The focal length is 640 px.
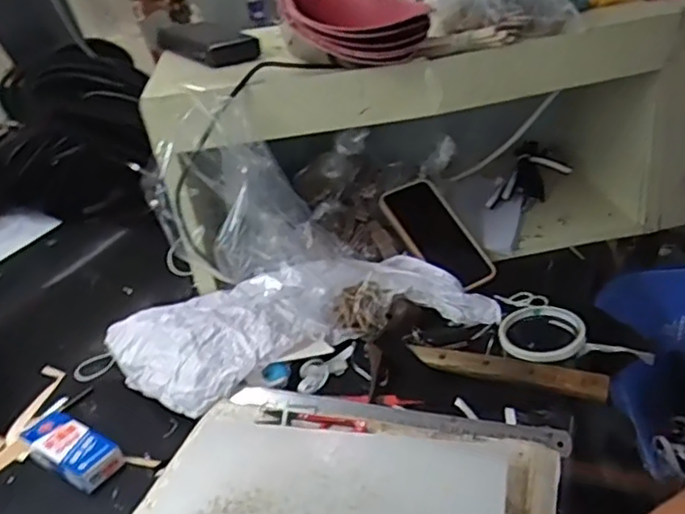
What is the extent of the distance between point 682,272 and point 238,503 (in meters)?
0.709

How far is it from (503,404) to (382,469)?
15.7 cm

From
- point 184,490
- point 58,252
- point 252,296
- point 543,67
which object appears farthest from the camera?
point 58,252

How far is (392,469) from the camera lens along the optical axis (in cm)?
48.4

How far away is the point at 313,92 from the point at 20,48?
777mm

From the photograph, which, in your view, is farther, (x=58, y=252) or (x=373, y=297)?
(x=58, y=252)

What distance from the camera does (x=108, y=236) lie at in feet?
2.791

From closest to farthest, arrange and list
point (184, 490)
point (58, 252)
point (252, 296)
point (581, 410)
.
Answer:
point (184, 490)
point (581, 410)
point (252, 296)
point (58, 252)

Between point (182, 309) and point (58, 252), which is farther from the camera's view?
point (58, 252)

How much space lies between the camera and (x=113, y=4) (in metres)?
1.266

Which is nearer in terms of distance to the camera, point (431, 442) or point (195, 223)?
point (431, 442)

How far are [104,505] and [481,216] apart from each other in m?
0.586

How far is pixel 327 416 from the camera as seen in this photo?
22.68 inches

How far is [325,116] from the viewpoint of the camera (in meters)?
0.699

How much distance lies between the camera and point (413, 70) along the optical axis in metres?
0.672

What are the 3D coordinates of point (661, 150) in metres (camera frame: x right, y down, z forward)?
(0.380, -0.127, 0.742)

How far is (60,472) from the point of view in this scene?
0.588 meters

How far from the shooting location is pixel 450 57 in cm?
67.3

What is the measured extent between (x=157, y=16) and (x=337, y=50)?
39.92 inches

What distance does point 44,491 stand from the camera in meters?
0.591

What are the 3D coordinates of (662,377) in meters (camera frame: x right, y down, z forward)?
(0.418, 0.158, 0.811)

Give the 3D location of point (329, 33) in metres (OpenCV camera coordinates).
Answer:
(-0.013, -0.224, 0.644)

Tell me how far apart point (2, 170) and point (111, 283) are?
11.73 inches
